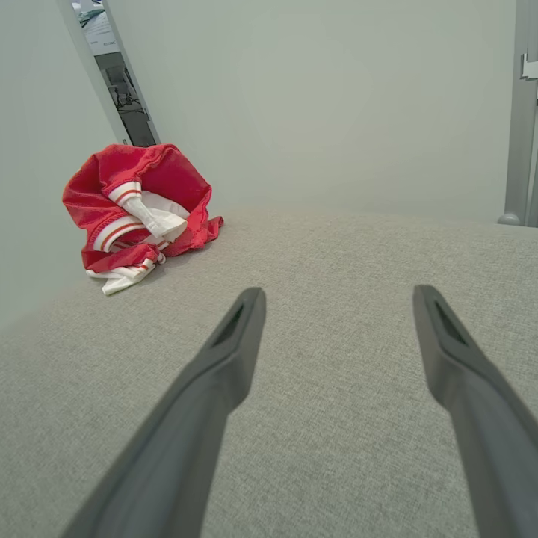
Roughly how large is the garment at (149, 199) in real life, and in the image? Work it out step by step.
Actual size ≈ 15.5 cm
Opposite edges: (87, 233), (198, 173)
Apparent size = √((198 − 87)² + (233 − 173)²) = 126 px
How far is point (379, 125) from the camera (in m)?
0.725
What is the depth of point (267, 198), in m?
0.988
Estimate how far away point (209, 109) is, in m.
0.935
